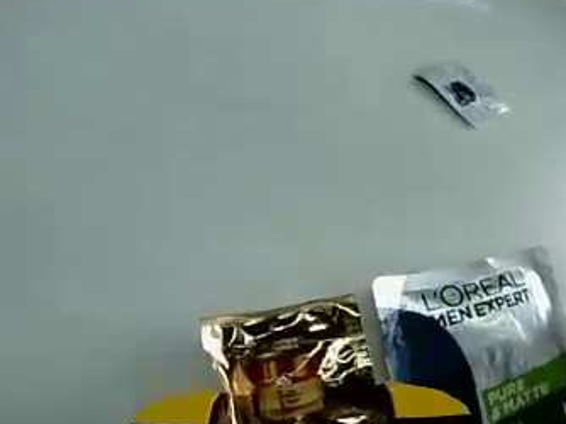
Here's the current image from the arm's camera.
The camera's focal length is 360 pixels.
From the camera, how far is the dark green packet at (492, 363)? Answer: 13.6 centimeters
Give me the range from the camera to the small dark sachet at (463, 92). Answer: 24.2 centimeters
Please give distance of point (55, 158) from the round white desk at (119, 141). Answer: 4.7 centimeters
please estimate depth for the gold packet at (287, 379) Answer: 11.5 centimeters
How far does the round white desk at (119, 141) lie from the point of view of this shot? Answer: 20.2 centimeters
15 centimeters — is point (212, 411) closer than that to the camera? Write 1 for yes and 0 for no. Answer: 1
